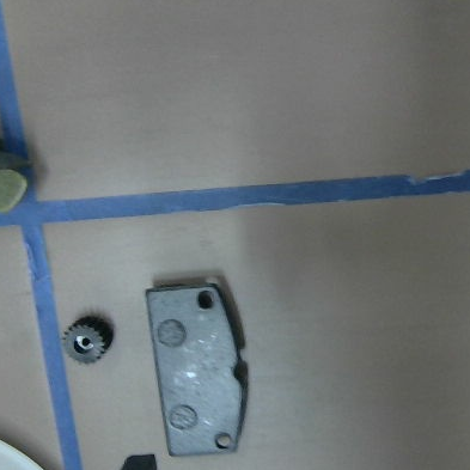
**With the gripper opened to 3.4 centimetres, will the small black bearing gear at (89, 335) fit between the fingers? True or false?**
true

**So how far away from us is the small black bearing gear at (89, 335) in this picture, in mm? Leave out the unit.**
263

